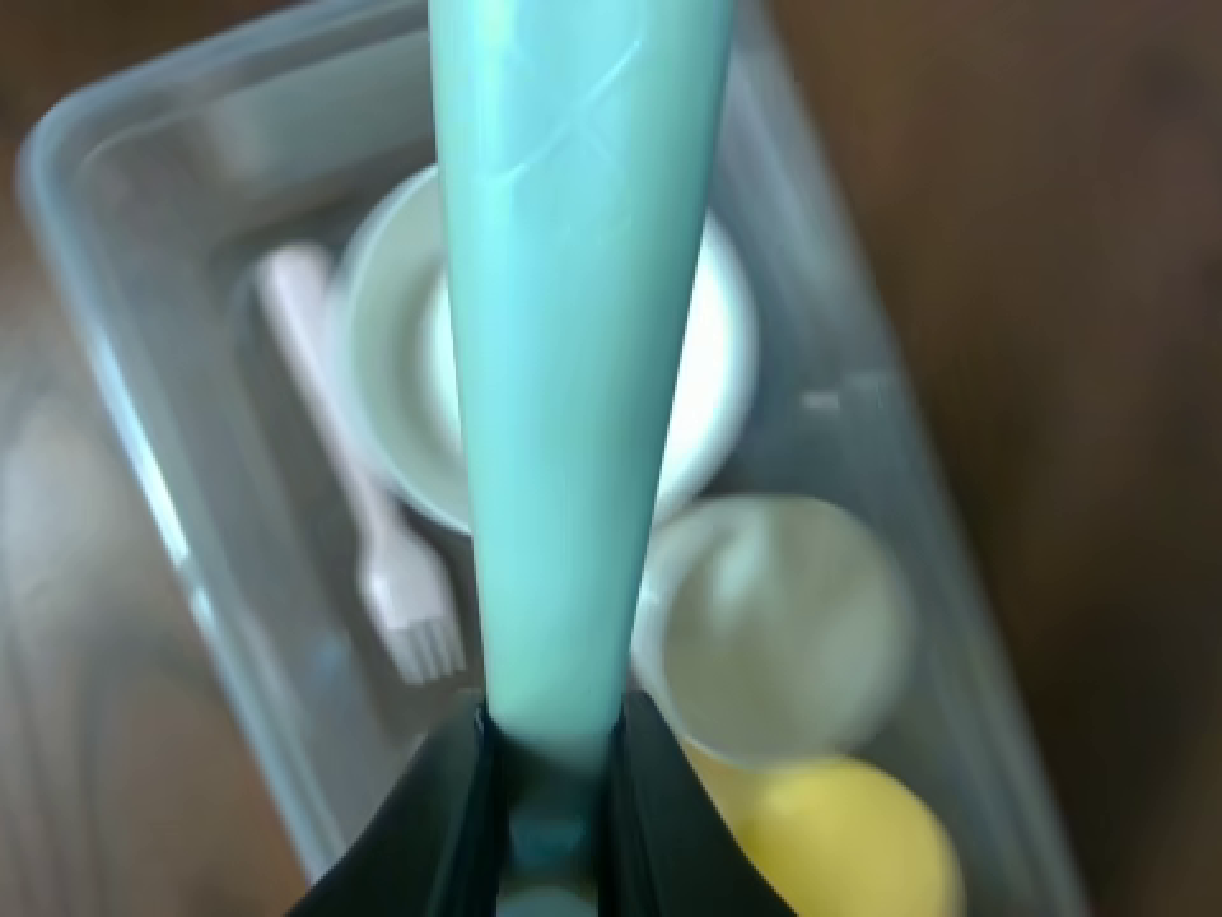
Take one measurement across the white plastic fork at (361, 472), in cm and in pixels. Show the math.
True size ~ 16.3 cm
Opposite edges: (279, 250), (437, 676)
Size in the image = sqrt((437 - 279)**2 + (676 - 250)**2) = 454 px
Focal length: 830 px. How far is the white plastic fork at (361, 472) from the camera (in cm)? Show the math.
Depth = focal length * true size / size in the image = 830 * 16.3 / 454 = 29.8 cm
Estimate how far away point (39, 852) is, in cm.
28.1
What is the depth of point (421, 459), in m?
0.25
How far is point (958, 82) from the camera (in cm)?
33.9
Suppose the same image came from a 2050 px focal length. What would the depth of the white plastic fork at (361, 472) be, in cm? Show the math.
Depth = focal length * true size / size in the image = 2050 * 16.3 / 454 = 73.6 cm
